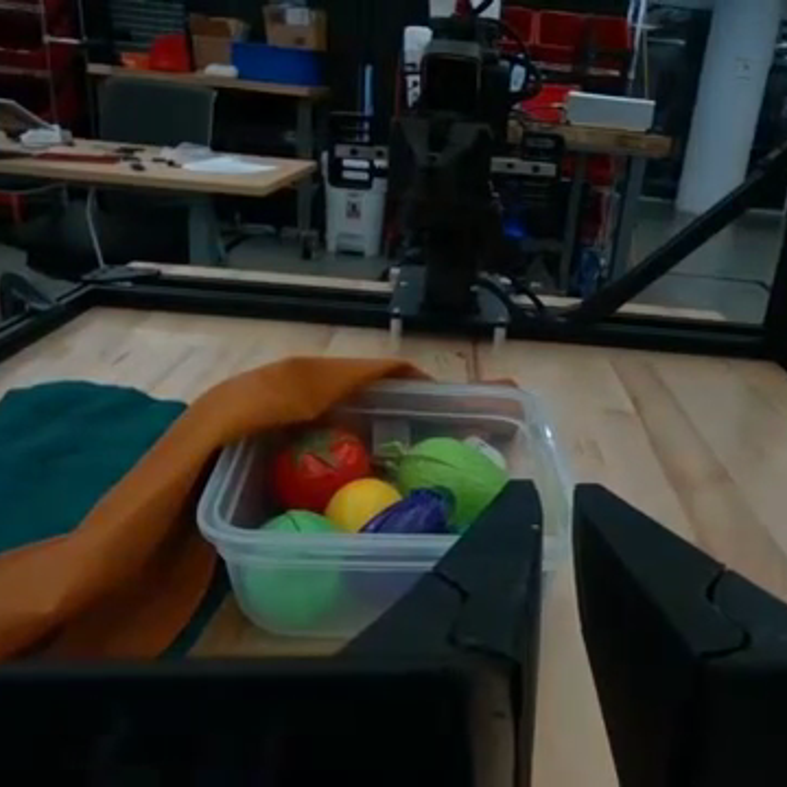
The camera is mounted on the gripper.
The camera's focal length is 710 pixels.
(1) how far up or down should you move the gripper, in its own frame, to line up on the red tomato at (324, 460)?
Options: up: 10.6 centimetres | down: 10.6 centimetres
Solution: down: 10.6 centimetres
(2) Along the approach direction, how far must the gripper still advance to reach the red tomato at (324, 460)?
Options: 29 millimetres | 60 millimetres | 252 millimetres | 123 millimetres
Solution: 252 millimetres
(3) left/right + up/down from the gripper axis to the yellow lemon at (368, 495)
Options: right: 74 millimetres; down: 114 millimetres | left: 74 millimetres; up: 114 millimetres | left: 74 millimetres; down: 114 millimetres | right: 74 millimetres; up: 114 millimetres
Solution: left: 74 millimetres; down: 114 millimetres
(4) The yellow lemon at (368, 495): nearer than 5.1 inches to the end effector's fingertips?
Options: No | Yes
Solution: No
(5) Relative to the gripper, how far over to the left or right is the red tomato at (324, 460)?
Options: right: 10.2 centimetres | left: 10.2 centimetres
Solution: left: 10.2 centimetres
